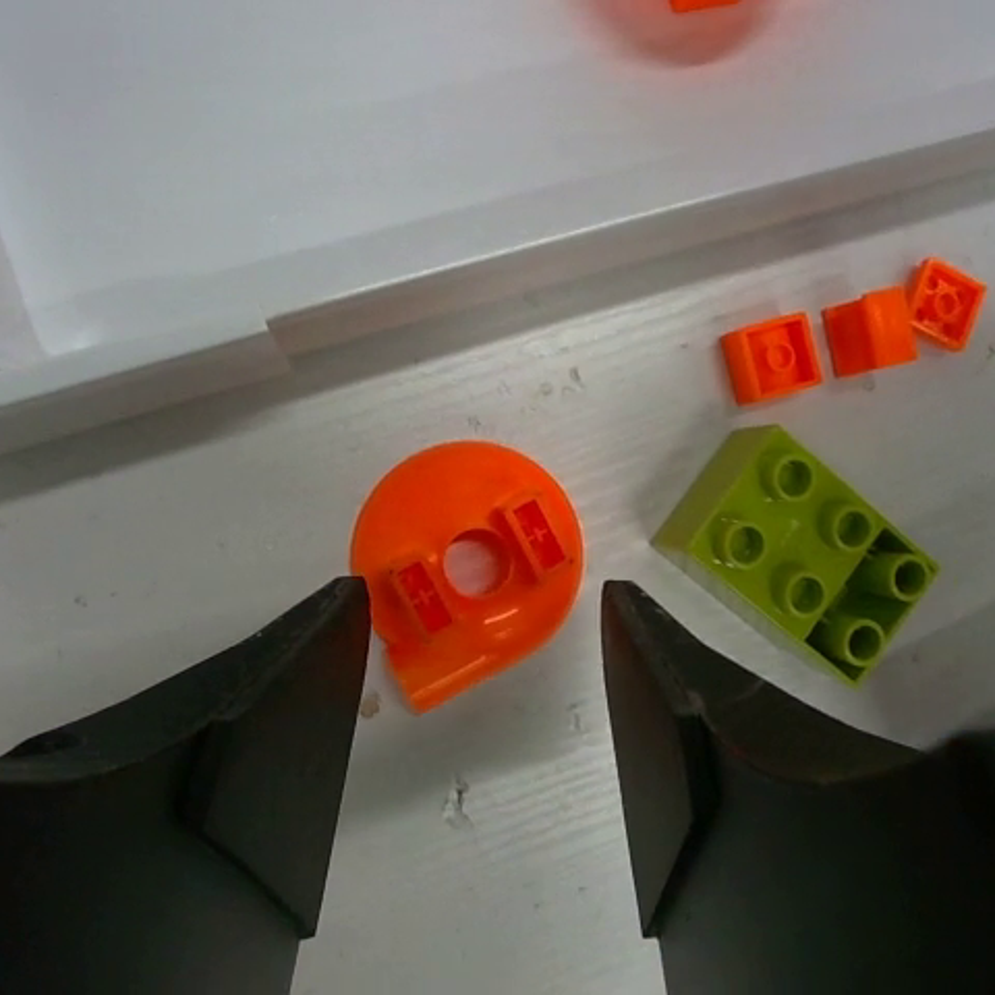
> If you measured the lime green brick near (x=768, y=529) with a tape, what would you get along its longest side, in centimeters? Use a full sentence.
Along its longest axis, the lime green brick near (x=768, y=529) measures 5.1 cm.
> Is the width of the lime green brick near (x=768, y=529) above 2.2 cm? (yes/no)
yes
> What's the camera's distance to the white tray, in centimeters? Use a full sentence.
The depth of the white tray is 14.9 cm.
